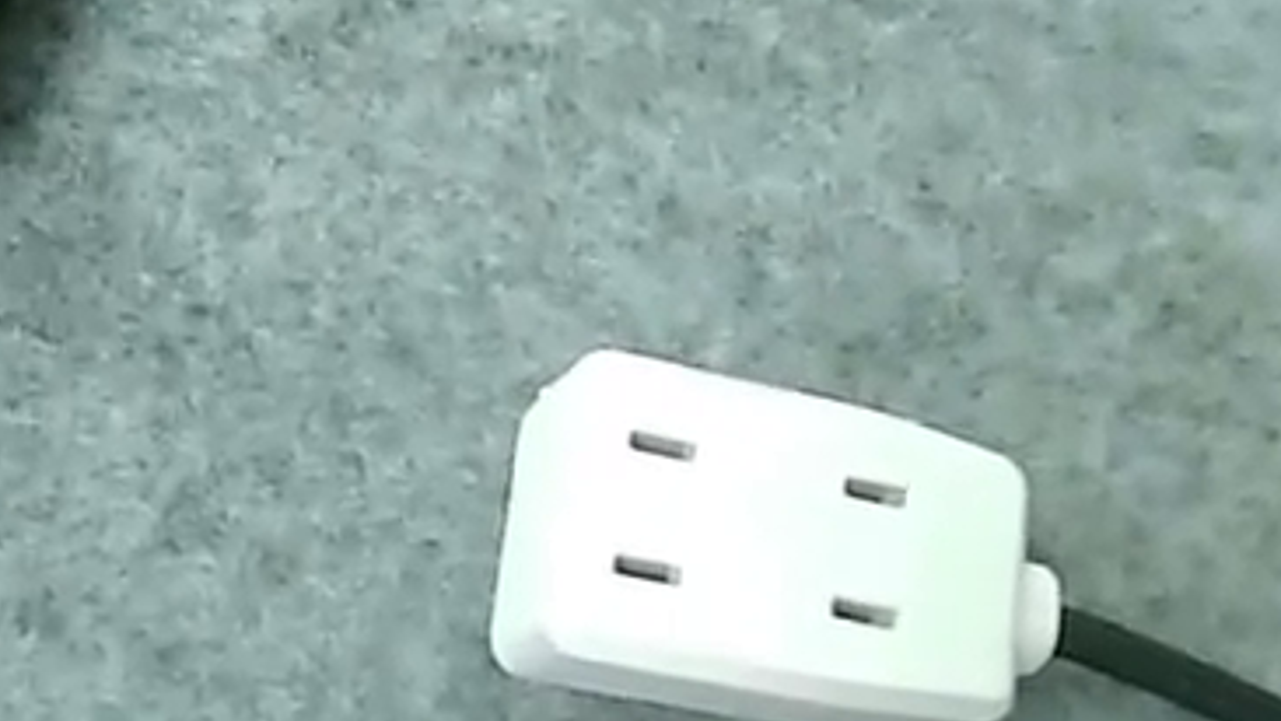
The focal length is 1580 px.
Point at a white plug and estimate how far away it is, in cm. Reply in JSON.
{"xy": [733, 547], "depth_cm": 14.7}
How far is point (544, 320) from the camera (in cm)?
17.5
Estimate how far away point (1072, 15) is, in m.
0.189
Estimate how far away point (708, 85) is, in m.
0.183
